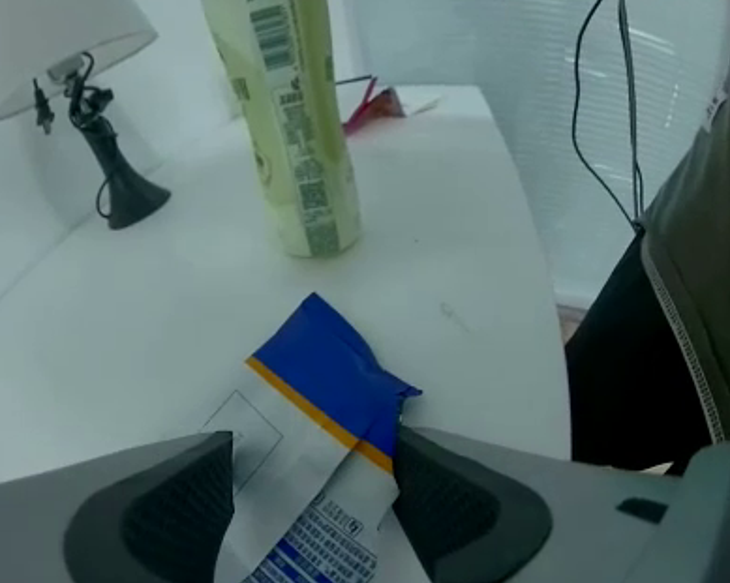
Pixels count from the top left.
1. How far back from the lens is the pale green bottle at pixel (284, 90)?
132 millimetres
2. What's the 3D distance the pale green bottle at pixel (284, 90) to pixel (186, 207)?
251 millimetres
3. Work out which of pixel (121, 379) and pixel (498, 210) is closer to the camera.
Pixel (121, 379)
